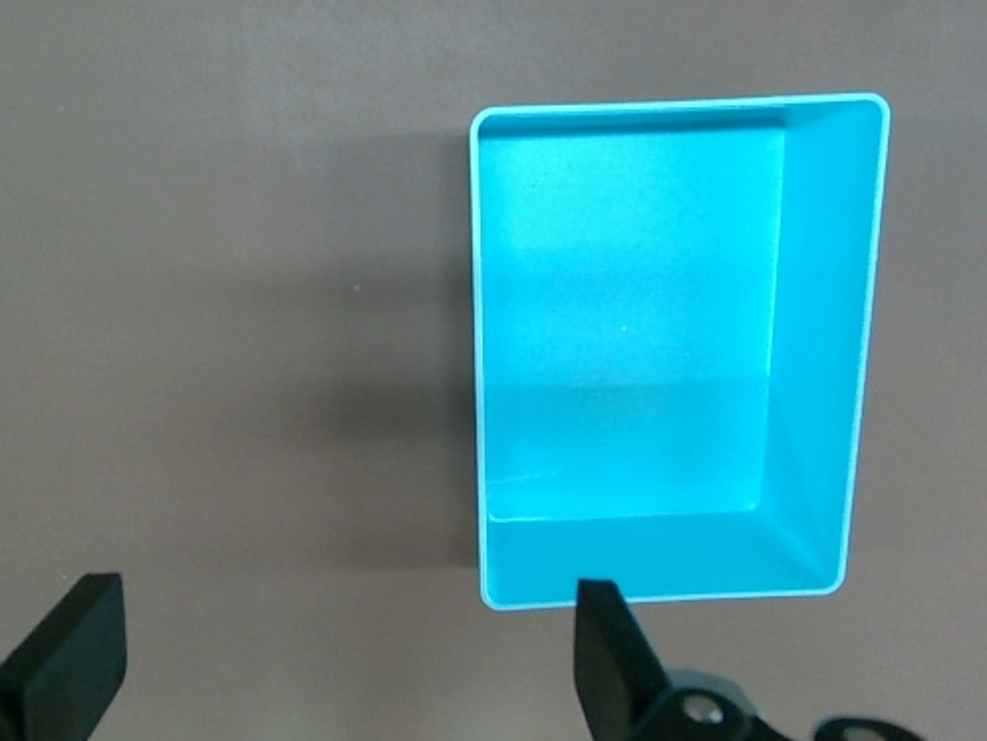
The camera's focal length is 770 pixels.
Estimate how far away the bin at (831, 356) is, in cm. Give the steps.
Physical size ≈ 25.3 cm
Opposite edges: (476, 356), (867, 347)
Size in pixels = sqrt((867 - 476)^2 + (356 - 347)^2) = 391 px
Distance = focal length * physical size / size in pixels = 770 * 25.3 / 391 = 49.8 cm
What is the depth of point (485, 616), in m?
0.617
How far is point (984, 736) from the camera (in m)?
0.647
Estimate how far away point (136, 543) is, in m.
0.599
